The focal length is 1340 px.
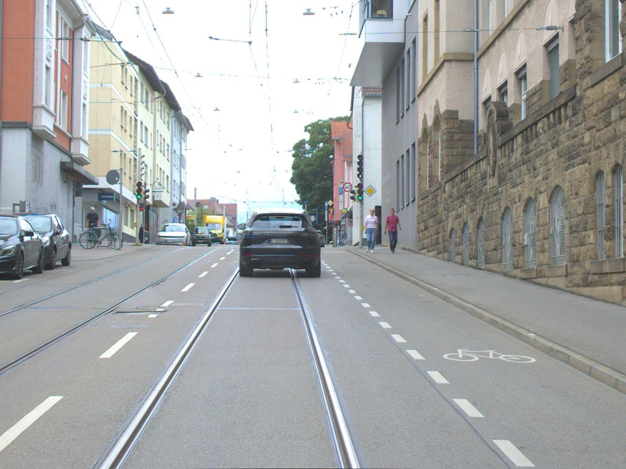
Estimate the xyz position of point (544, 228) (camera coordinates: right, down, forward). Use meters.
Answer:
(4.99, -0.14, 28.93)

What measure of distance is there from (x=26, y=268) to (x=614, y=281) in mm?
13085

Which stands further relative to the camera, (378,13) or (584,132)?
(378,13)

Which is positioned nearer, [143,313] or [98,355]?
[98,355]

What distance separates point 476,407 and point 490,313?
9527 millimetres

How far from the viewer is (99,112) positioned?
64.8 metres

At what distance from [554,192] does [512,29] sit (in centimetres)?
1216

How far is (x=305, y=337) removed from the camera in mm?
16614

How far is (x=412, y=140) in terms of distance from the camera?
5760 centimetres

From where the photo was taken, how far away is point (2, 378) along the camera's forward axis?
12362 millimetres

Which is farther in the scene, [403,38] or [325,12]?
[403,38]

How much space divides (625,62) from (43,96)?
112ft

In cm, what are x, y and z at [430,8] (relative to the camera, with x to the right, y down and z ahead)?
(443, -851, 5066)

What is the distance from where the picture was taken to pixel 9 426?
9.60m

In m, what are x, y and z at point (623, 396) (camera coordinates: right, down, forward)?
(2.78, 1.44, 12.03)

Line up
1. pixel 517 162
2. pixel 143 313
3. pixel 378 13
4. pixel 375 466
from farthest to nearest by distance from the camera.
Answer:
pixel 378 13 → pixel 517 162 → pixel 143 313 → pixel 375 466

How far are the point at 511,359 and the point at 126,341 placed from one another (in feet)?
14.8

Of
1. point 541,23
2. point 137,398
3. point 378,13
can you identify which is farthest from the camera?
point 378,13

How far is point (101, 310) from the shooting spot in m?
20.7

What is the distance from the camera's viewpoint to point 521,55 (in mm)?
37089

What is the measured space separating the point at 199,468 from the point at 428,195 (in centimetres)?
4286

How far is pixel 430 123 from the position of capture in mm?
50340

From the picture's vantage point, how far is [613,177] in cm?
2270
